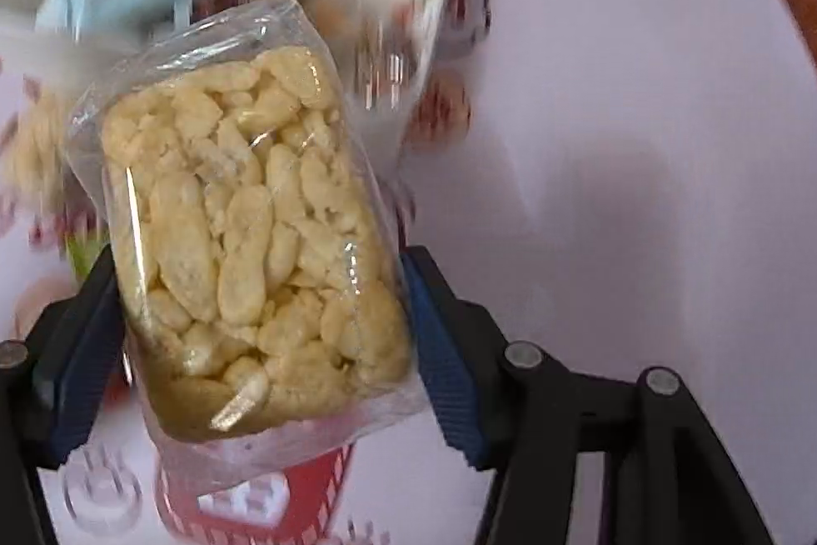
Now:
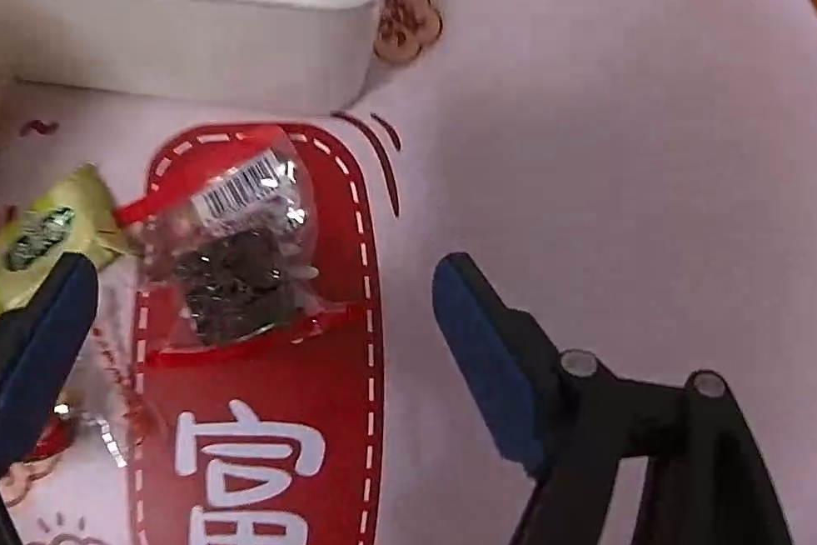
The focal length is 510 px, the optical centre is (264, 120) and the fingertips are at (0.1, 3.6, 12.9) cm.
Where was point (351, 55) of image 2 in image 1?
[385, 147]
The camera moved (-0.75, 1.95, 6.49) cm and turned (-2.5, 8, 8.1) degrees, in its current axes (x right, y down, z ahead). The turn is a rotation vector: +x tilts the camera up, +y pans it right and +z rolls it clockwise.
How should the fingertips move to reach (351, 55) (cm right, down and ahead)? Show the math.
Match in image 1: (385, 147)
Lens distortion: small
Corrected for the turn = (385, 147) rotated by (2.5, -8, -8.1) degrees = (313, 112)
Disparity in y = 112 − 55 = 57 px
Pixels from centre = 112 − 120 = -8 px
Depth = (focal length × move down − pixels from centre × move ahead) ÷ disparity = (510 × 1.95 − (-8) × 6.49) ÷ 57 = (994.5 − (-51.92)) ÷ 57 = 1046.42 ÷ 57 = 18.4 cm
Right of the camera = (x − centre x) × depth ÷ focal length = (351 − 264) × 18.4 ÷ 510 = 3.1 cm
Down from the camera = (y − centre y) × depth ÷ focal length = (55 − 120) × 18.4 ÷ 510 = -2.3 cm
From the fingertips = (right, down, depth) − fingertips = (3.1, -2.3, 18.4) − (0.1, 3.6, 12.9) = (3.0, -5.9, 5.5) cm
Is that point where the fingertips would close? no
